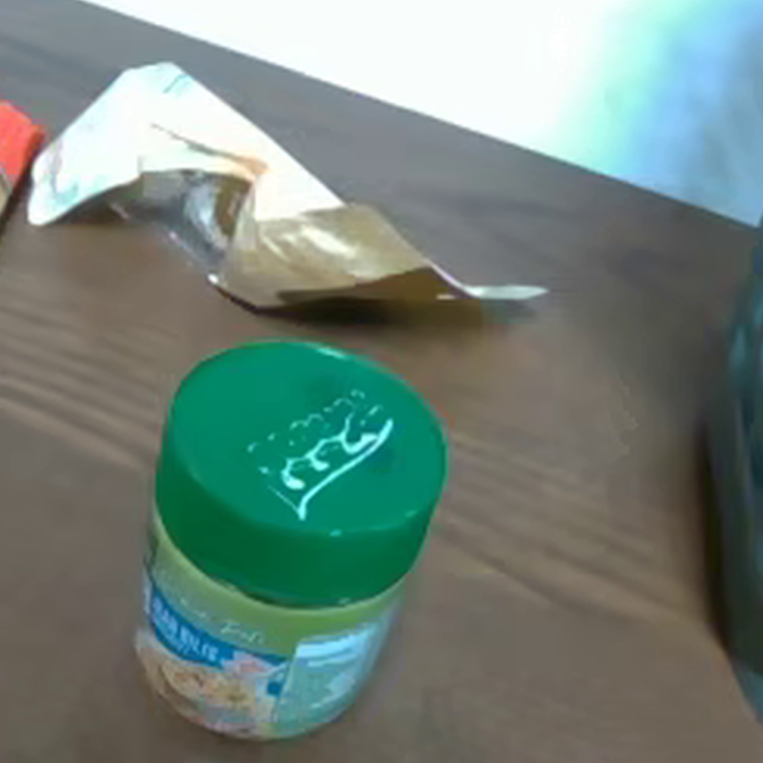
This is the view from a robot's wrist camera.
For the green-lidded jar @ <303, 446>, the width is 0.058 m.
The estimated length of the green-lidded jar @ <303, 446> is 0.099 m.
distance from the green-lidded jar @ <303, 446> to the beige wrapper @ <166, 160> is roughly 0.225 m
In the depth comparison of the beige wrapper @ <166, 160> and the green-lidded jar @ <303, 446>, the closer one is the green-lidded jar.
